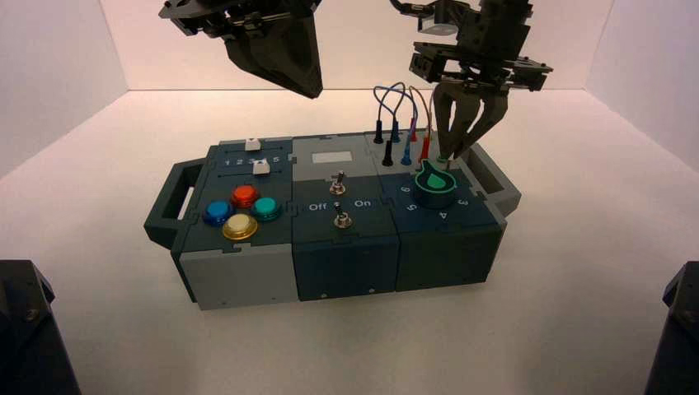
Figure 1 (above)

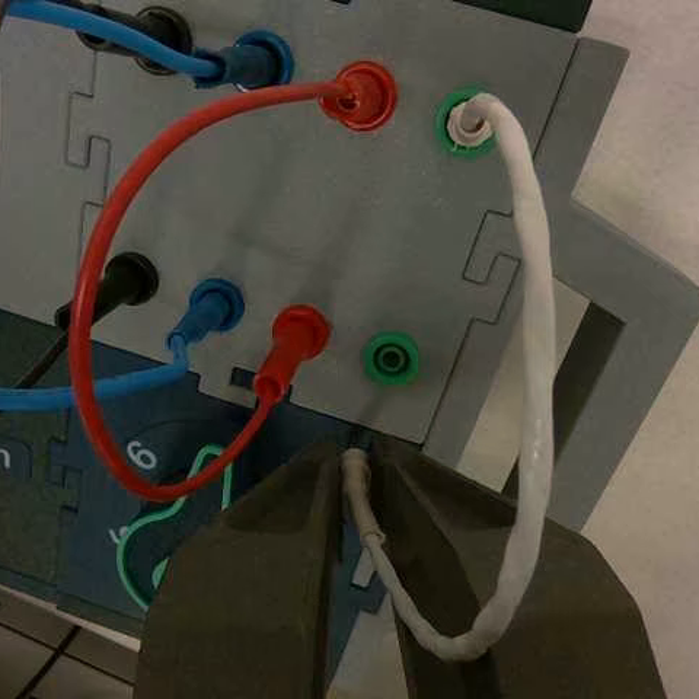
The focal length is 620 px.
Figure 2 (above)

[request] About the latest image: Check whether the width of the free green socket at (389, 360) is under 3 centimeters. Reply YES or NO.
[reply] YES
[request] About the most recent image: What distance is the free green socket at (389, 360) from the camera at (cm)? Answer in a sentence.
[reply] Relative to the camera, the free green socket at (389, 360) sits at a depth of 15.4 centimeters.
